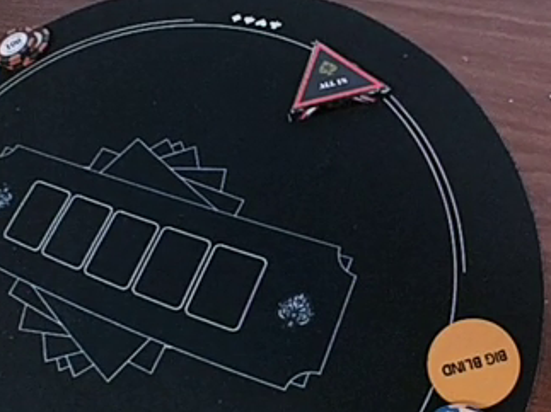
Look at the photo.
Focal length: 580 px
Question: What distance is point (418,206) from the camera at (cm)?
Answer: 33.1 cm

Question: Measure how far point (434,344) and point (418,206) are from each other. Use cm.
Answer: 8.5 cm

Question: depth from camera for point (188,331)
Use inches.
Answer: 12.2 in

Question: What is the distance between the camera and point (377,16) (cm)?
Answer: 42.0 cm

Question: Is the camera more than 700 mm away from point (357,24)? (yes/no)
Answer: no

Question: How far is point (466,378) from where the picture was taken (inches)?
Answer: 10.7 in

